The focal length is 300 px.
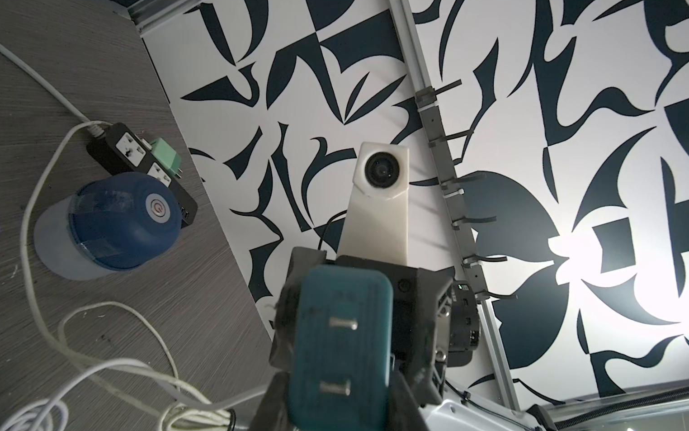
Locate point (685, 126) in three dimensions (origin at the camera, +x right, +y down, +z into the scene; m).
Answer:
(0.583, -0.142, 0.545)

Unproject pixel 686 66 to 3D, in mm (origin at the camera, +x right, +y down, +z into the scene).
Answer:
(562, -229, 525)

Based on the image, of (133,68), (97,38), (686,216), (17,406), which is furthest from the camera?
(686,216)

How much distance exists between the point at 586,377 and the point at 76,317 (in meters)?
0.906

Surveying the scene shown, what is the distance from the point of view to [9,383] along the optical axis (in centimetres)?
23.8

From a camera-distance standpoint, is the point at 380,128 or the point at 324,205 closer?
the point at 380,128

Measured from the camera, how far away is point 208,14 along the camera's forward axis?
57.0 centimetres

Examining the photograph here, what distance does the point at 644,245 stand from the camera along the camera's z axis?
1.955ft

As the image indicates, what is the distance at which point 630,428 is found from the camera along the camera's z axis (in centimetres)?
68.5

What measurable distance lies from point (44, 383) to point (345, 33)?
0.606 meters

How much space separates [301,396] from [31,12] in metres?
0.533

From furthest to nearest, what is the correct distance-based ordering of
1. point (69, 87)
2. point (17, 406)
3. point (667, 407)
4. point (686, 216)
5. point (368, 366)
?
point (667, 407)
point (686, 216)
point (69, 87)
point (17, 406)
point (368, 366)

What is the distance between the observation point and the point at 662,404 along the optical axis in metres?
0.659

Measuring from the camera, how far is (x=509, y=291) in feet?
2.095

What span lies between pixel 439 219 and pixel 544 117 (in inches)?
9.65

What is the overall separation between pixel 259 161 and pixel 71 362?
42.7cm

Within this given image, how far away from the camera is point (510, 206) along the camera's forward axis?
0.599 meters

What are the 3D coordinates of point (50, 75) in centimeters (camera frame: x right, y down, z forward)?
(-35.3, -15.7, 35.0)

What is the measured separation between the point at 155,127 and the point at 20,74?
18.9cm

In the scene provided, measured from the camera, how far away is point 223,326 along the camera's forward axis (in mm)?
524

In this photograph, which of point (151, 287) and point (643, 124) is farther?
point (643, 124)

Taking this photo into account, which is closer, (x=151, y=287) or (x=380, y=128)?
(x=151, y=287)

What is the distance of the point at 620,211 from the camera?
1.921 ft
